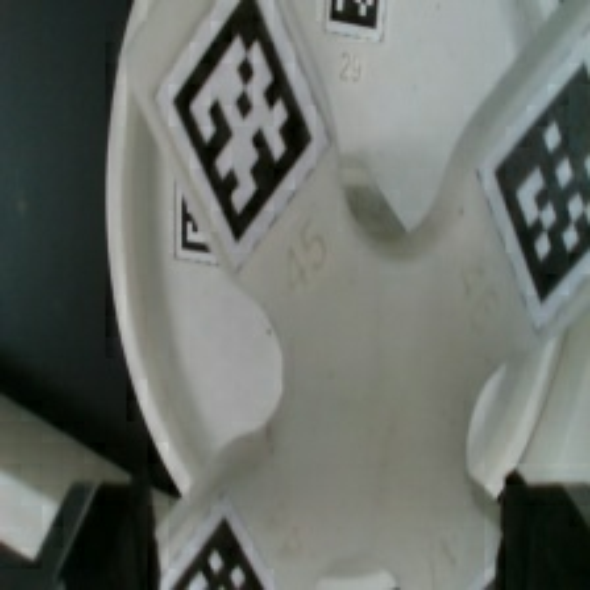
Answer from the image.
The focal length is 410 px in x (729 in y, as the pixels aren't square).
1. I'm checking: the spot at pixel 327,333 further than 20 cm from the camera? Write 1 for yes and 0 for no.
0
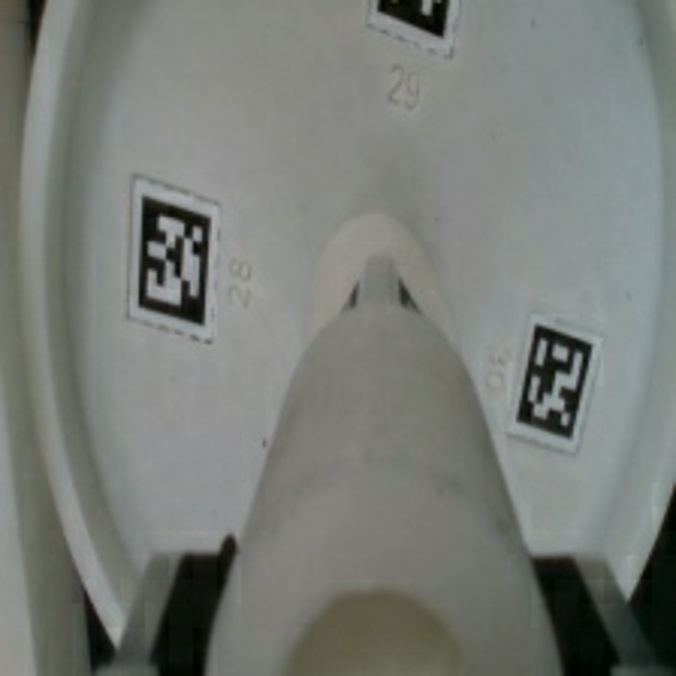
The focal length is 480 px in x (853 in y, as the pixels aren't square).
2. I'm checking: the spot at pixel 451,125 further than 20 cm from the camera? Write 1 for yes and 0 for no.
0
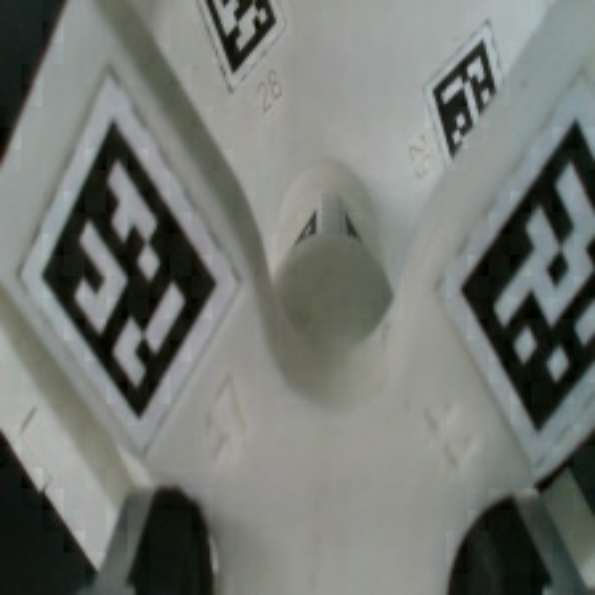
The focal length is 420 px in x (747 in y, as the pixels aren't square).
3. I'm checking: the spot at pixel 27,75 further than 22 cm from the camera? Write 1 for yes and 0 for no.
0
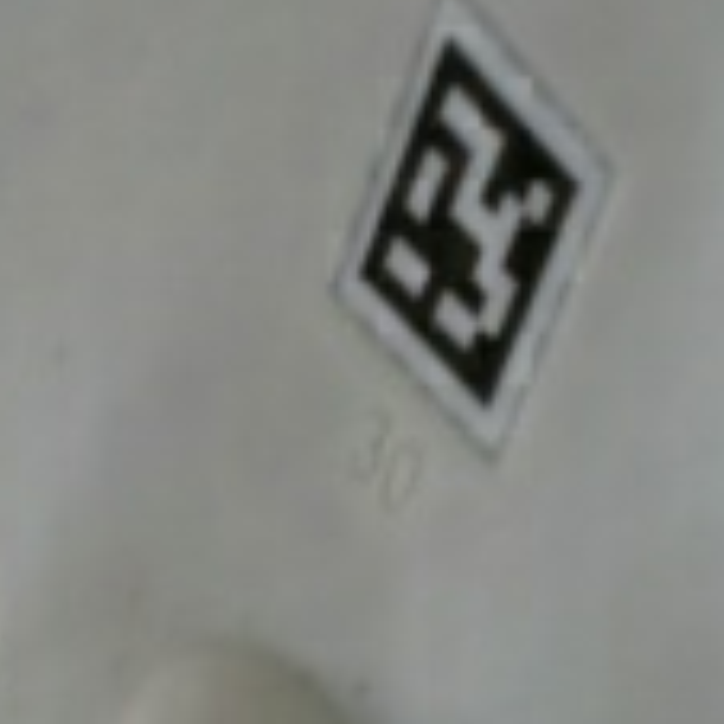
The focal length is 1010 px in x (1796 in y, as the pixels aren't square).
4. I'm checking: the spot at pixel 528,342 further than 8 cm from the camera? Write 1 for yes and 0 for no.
1
